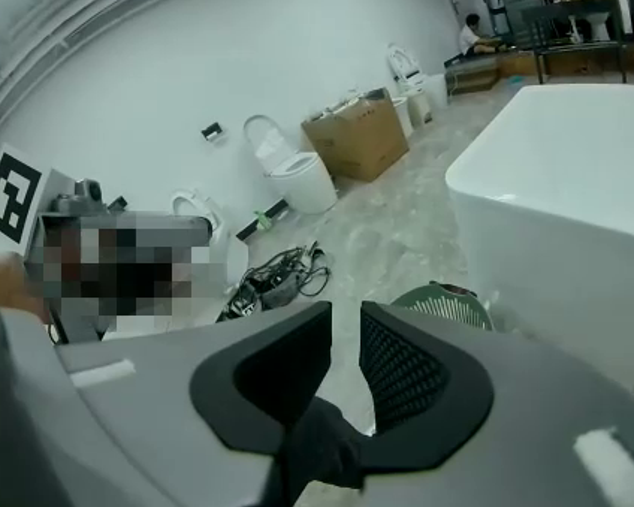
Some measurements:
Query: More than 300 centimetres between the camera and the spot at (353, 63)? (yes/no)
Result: No
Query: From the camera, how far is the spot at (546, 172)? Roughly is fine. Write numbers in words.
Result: Thirty-one centimetres
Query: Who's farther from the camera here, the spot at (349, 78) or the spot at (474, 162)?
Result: The spot at (349, 78)
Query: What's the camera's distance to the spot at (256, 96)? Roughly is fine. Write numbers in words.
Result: One hundred eighty centimetres
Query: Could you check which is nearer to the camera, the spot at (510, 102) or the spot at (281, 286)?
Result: The spot at (510, 102)
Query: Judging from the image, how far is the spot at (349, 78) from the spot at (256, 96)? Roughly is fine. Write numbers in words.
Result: One hundred nine centimetres
